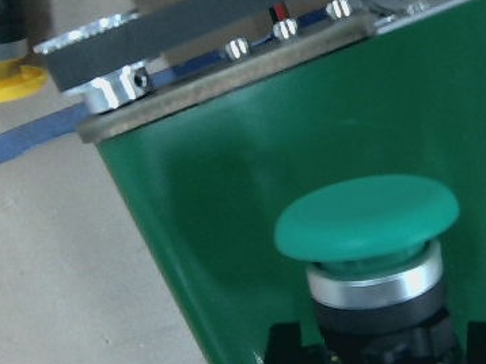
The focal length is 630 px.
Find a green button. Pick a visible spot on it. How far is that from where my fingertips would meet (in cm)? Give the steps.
Where the fingertips would meet: pixel (382, 360), depth ≈ 16.0 cm
Green button: pixel (382, 216), depth ≈ 12.9 cm
Ahead = object depth - fingertip depth = 12.9 - 16.0 = -3.1 cm
Right of the fingertips ≈ -0.3 cm
Down from the fingertips ≈ -4.1 cm
Straight-line distance = sqrt(ahead^2 + right^2 + down^2) = sqrt((-3.1)^2 + (-0.3)^2 + (-4.1)^2) = 5.1 cm
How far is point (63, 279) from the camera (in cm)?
24.4
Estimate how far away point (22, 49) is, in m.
0.200
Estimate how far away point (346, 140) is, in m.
0.165
